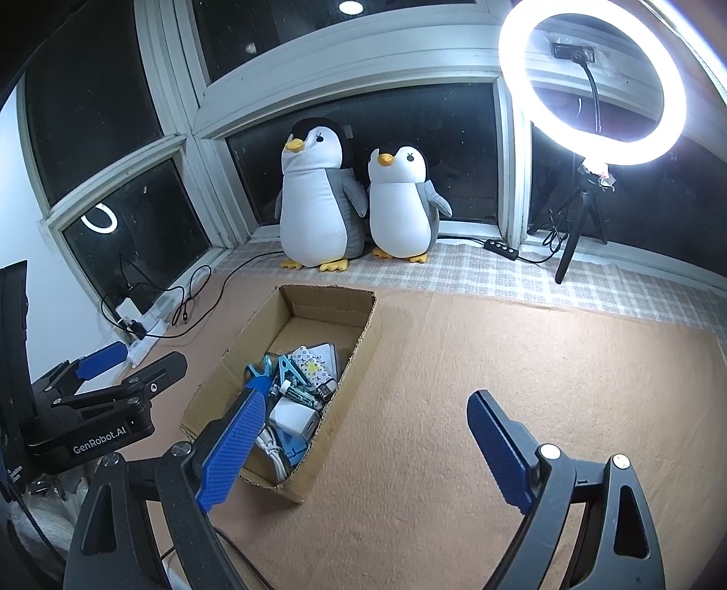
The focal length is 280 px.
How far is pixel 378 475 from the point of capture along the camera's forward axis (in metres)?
0.25

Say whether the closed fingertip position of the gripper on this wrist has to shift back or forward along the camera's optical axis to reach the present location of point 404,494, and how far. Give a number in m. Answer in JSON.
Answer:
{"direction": "forward", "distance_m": 0.101}

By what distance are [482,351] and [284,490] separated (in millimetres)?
275

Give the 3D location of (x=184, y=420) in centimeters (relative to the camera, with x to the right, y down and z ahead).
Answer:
(-21.6, 12.7, 26.8)

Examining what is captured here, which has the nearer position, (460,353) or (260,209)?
(460,353)

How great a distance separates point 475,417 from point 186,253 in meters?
0.80

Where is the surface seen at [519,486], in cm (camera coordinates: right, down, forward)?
(4.3, 4.7, 5.8)

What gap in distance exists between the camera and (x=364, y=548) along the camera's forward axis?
0.20 metres

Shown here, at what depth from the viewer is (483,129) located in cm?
38.6

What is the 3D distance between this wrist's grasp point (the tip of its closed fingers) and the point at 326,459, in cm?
19.1

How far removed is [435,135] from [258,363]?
497 mm

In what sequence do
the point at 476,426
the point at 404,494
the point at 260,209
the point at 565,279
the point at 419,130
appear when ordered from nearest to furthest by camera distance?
the point at 476,426 < the point at 404,494 < the point at 565,279 < the point at 419,130 < the point at 260,209

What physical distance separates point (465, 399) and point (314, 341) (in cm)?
22.1

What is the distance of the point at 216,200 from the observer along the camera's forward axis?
65.0 centimetres

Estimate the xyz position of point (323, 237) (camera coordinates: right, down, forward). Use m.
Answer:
(-0.076, -0.143, 0.501)

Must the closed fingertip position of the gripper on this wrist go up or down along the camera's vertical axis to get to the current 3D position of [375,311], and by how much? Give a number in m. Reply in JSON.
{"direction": "up", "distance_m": 0.041}

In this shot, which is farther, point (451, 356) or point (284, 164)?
point (284, 164)

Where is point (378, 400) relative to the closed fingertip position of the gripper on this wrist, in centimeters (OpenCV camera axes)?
(1.5, 6.4, 18.6)

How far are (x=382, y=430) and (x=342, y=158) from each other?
0.44 meters

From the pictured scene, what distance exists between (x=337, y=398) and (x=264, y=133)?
61.3cm

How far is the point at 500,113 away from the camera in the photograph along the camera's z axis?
329 mm

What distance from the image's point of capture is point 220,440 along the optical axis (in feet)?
0.24

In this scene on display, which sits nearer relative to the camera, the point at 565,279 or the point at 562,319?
the point at 562,319

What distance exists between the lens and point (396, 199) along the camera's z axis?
432mm

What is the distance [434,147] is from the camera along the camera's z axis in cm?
44.7

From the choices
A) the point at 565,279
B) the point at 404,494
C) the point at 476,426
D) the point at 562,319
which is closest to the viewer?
the point at 476,426

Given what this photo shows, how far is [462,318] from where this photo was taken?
1.244 ft
